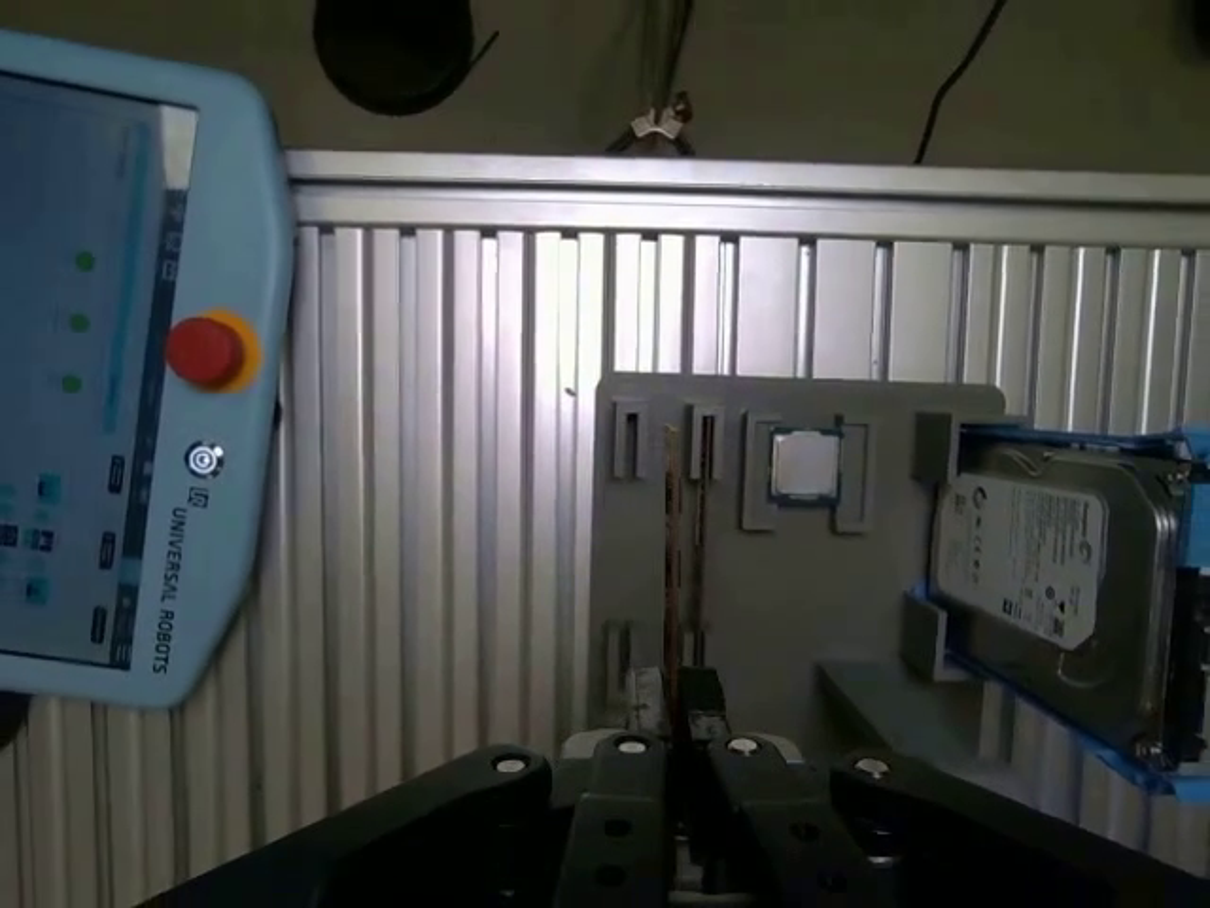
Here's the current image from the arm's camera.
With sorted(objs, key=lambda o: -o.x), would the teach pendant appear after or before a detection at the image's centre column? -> after
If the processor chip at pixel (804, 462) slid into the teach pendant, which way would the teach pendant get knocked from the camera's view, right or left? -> left
